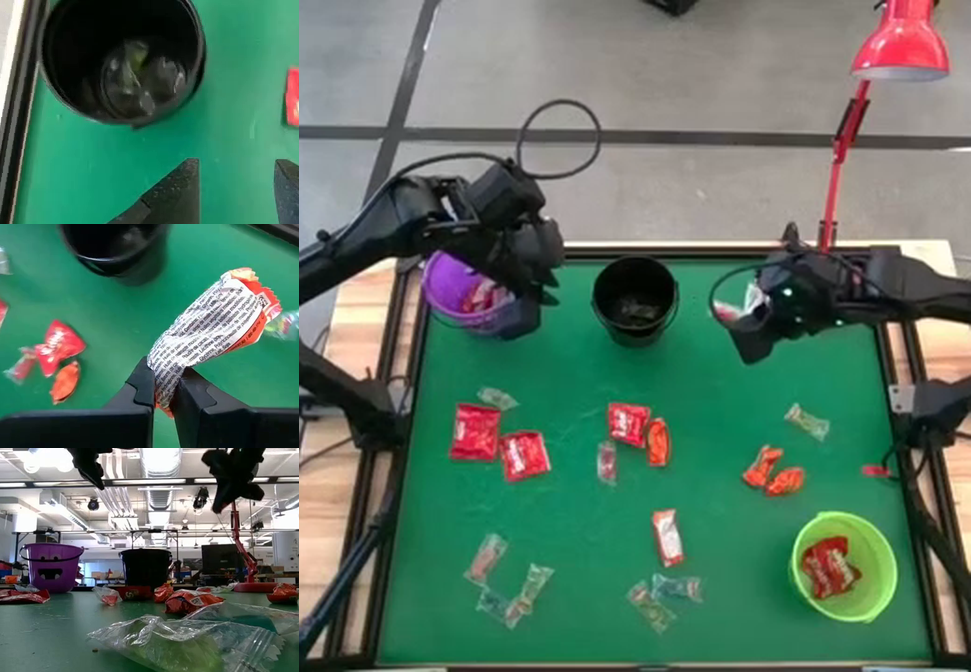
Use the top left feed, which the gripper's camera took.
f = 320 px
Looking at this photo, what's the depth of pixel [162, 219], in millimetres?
It's about 65 millimetres away.
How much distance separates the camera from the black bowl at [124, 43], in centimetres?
I'd say 40.0 centimetres.
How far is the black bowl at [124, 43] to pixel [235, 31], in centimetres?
About 13.7 centimetres, straight-line.
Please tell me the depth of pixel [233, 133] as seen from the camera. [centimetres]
It's roughly 37.1 centimetres from the lens.
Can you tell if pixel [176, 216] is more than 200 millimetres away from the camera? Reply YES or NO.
NO
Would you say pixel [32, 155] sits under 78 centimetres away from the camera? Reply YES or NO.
YES
